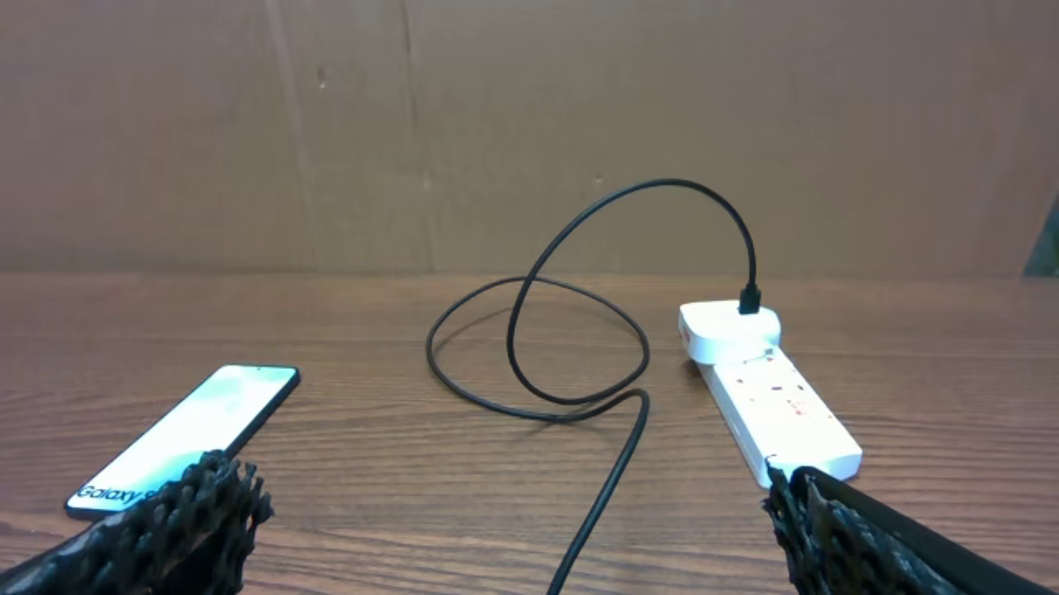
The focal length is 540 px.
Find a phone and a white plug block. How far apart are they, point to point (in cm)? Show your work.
Phone: at (219, 415), depth ≈ 39.6 cm
White plug block: at (788, 432), depth ≈ 33.5 cm
Difference across the image ≈ 39.2 cm
Depth difference = 39.6 - 33.5 = 6.1 cm
Total distance = sqrt(difference across the image^2 + depth difference^2) = sqrt(39.2^2 + 6.1^2) = 39.7 cm
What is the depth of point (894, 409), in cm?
38.7
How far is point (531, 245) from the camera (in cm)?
61.8
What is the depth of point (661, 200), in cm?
58.0
